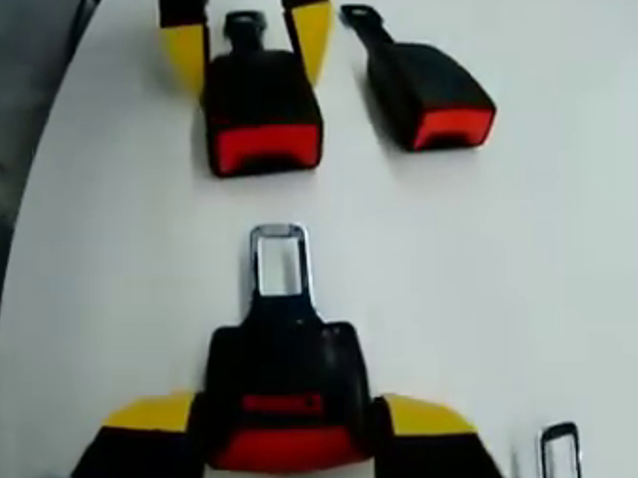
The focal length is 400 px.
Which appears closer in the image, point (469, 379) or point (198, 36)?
point (469, 379)

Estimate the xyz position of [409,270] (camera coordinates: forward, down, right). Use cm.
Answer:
(16.1, 1.3, 3.7)

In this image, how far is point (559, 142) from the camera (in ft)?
0.722

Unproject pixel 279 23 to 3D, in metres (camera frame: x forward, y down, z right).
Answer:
(0.252, -0.152, -0.025)

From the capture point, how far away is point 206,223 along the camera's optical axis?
162 millimetres

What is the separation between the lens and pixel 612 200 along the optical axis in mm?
201

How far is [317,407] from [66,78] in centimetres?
24.4

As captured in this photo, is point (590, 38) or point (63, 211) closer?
point (63, 211)

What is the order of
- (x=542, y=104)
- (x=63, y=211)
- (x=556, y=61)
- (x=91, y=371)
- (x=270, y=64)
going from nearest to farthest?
1. (x=91, y=371)
2. (x=63, y=211)
3. (x=270, y=64)
4. (x=542, y=104)
5. (x=556, y=61)

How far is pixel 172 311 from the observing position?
0.461ft

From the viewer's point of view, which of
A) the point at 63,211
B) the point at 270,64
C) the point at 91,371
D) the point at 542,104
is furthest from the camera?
the point at 542,104

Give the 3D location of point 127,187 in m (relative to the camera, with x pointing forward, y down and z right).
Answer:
(0.167, -0.024, -0.088)

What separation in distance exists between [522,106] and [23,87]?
32.8 cm

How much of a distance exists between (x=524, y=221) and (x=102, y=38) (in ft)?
0.974

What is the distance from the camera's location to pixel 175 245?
0.155 m

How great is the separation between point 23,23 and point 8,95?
64 mm

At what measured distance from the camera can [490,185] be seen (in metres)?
0.191

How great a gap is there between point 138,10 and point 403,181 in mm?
249

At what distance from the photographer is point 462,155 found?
7.85 inches

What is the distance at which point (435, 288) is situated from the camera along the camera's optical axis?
0.518 ft

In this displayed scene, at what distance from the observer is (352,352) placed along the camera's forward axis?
124 millimetres

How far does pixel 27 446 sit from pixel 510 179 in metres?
0.253

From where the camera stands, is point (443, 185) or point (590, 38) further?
point (590, 38)
